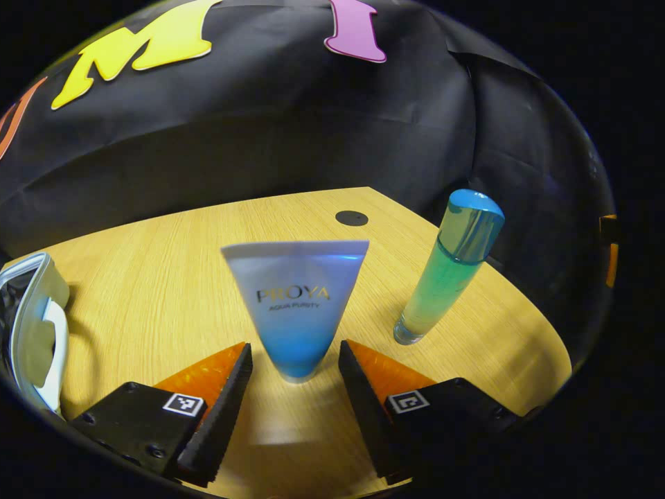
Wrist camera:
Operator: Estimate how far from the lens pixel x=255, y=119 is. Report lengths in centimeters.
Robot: About 31 centimeters.
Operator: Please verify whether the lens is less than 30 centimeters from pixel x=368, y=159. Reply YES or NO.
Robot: NO.
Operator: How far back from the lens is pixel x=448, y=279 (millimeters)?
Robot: 125 millimeters, roughly.
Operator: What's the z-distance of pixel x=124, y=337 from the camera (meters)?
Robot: About 0.12 meters.
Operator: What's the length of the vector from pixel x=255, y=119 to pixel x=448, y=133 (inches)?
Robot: Approximately 17 inches.
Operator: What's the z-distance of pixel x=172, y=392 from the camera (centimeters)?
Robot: It's 5 centimeters away.
